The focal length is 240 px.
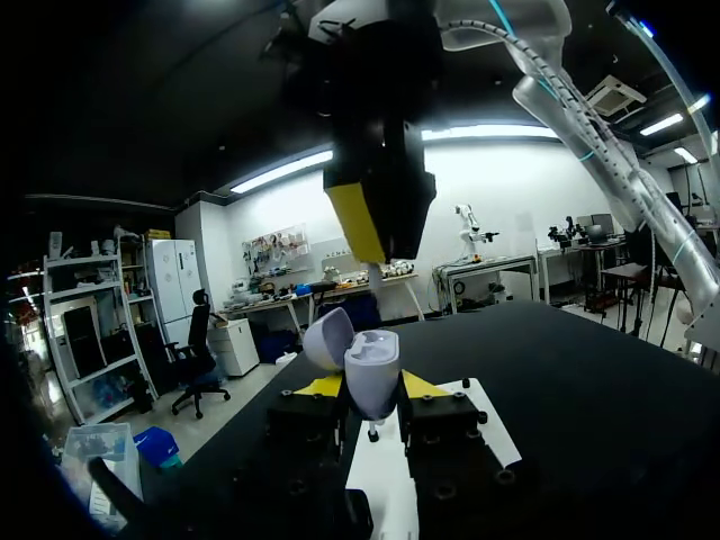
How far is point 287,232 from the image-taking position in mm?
3203

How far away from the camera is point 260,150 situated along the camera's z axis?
2.772 metres

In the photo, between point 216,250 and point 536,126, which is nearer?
point 536,126

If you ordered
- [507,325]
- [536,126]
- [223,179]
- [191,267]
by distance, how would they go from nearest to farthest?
[507,325], [536,126], [191,267], [223,179]

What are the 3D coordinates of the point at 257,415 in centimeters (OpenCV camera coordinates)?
(-19.3, 21.5, 30.5)

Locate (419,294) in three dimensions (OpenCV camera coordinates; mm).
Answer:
(554, 146, 3058)

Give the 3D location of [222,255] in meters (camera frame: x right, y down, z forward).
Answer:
(-2.460, -0.432, 3.199)

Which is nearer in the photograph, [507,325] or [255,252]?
[507,325]

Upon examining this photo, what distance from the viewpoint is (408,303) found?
315.5 cm

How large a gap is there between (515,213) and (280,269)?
3442mm

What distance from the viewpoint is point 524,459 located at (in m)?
0.139

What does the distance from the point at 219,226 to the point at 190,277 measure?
1.041m

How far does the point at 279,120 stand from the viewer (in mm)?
2507

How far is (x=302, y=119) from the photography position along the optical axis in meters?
2.586

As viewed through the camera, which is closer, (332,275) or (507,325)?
(507,325)

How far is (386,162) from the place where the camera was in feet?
0.311

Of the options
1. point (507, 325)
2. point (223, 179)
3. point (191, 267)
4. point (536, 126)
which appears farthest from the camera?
point (223, 179)

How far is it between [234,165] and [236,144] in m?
0.350

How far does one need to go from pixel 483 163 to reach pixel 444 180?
66.6cm

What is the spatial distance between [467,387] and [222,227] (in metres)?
4.147

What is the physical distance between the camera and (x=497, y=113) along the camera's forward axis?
223.7cm

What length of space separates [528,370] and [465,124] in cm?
305.7

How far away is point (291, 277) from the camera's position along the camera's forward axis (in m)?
3.249
